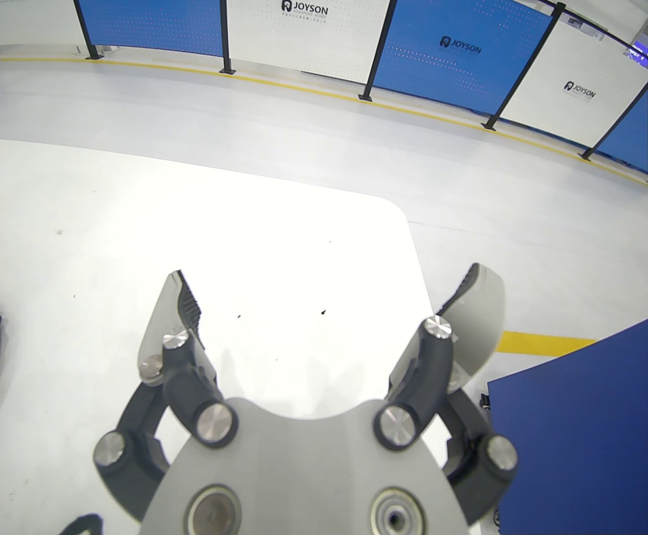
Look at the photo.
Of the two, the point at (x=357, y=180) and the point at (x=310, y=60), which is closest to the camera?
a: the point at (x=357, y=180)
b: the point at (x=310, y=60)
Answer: a
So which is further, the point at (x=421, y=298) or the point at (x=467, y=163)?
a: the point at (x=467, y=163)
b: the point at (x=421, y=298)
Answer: a
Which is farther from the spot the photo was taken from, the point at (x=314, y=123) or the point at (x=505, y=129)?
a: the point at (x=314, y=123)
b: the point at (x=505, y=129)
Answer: b
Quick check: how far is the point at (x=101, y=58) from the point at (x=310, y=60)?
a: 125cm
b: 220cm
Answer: b
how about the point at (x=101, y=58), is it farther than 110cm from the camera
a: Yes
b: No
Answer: a
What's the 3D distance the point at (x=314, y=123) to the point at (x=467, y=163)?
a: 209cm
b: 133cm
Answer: b
